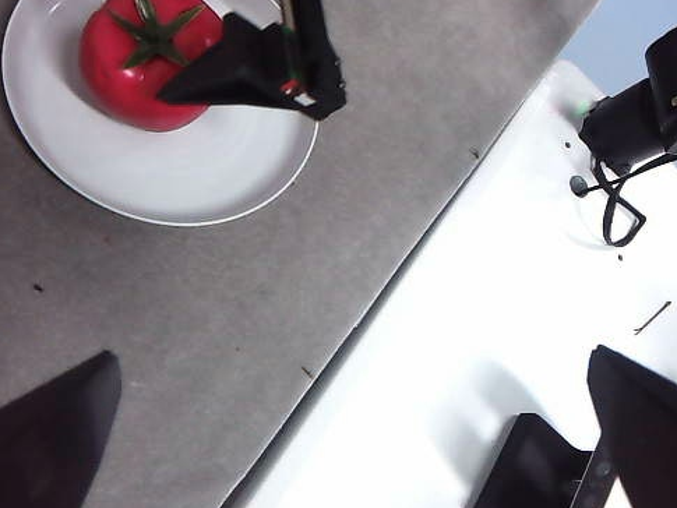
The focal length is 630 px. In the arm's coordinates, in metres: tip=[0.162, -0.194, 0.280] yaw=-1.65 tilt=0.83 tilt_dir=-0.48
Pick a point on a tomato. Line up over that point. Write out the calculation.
Tomato: at (143, 52)
Going straight down, the gripper lands at: (173, 434)
Gap right in the picture: about -0.044 m
Gap up in the picture: about 0.191 m
Picture right, in the arm's axes = (cos(yaw), sin(yaw)) = (cos(-1.65), sin(-1.65)) = (-0.079, -0.997)
Picture up, in the arm's axes = (-sin(yaw), cos(yaw)) = (0.997, -0.079)
Move = gap right * picture right + gap up * picture up = -0.044 * (-0.079, -0.997) + 0.191 * (0.997, -0.079) = (0.194, 0.029) m
Goal = tip + move = (0.162, -0.194) + (0.194, 0.029) = (0.356, -0.165) m
Distance to move = sqrt(0.194^2 + 0.029^2) = 0.196 m
Lined up to begin with (within 0.02 m)? 0.196 >= 0.02, so no
